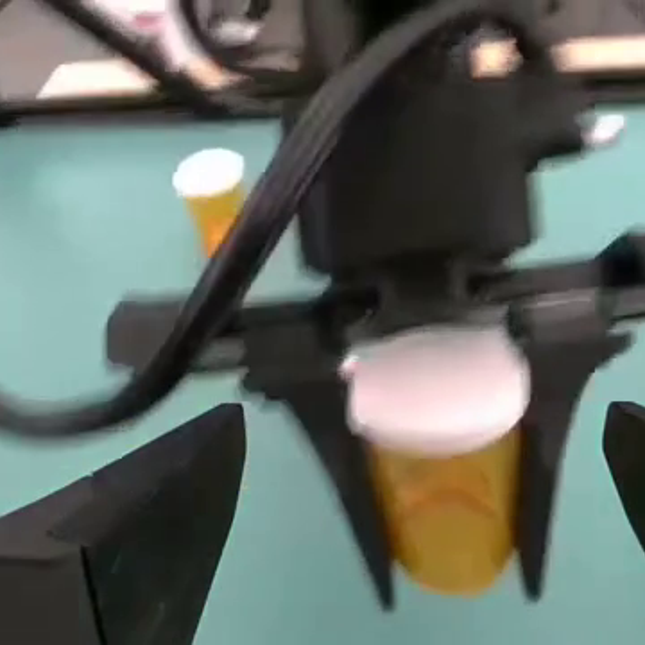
the white cap seen at (x=439, y=378) - width: 0.042 m.
depth reading for the white cap seen at (x=439, y=378): 0.134 m.
